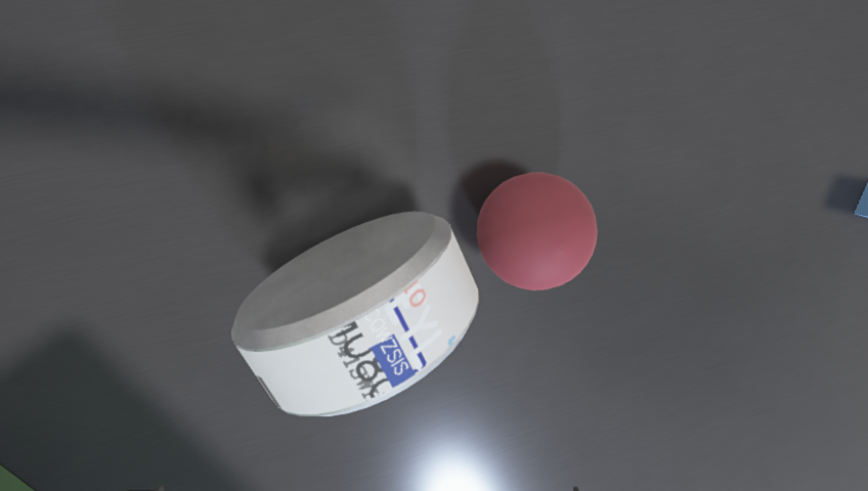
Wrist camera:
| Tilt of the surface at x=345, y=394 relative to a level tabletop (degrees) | 17 |
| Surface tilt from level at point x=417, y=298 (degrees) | 30 |
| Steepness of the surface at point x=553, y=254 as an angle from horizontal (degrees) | 9 |
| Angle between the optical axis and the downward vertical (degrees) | 20 |
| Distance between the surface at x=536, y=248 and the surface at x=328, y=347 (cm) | 8.7 |
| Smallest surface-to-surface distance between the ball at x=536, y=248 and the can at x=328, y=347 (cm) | 1.2 |
